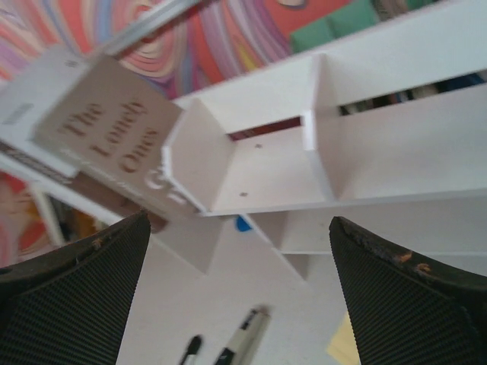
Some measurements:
Prompt: What is the fingertip distance to the yellow note at [342, 347]? (in centimetres) Round it. Tell me briefly.
Response: 43 cm from the fingertips.

